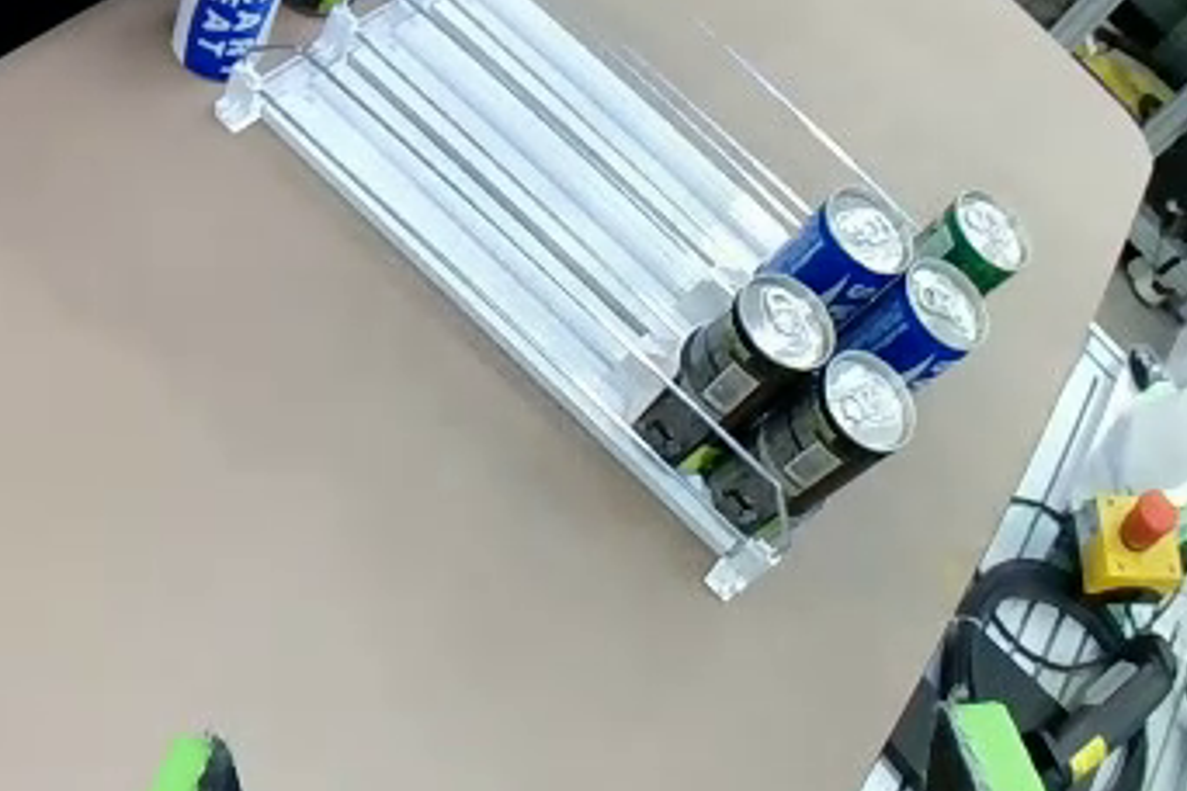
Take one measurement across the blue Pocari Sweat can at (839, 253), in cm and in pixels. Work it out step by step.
Actual span ≈ 5.1 cm
Opposite edges: (806, 220), (880, 293)
Span in the image = √((880 - 806)² + (293 - 220)²) = 104 px
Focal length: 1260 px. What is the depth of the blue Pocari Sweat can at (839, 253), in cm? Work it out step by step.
Depth = focal length × actual span / span in the image = 1260 × 5.1 / 104 = 61.8 cm
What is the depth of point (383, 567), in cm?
57.9
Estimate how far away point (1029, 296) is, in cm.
85.0
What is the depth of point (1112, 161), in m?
0.990
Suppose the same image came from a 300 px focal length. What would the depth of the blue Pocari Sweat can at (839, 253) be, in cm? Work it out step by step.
Depth = focal length × actual span / span in the image = 300 × 5.1 / 104 = 14.7 cm
